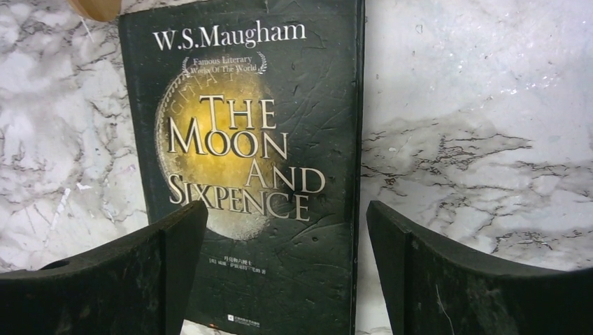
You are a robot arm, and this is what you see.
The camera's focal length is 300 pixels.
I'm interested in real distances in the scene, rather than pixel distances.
distance from pixel (419, 106) to pixel (242, 278) - 6.0 in
farther one between pixel (438, 306) and pixel (282, 145) - Pixel (282, 145)
depth to pixel (419, 106) - 6.1 in
distance from pixel (92, 200) to pixel (438, 306) - 11.2 in
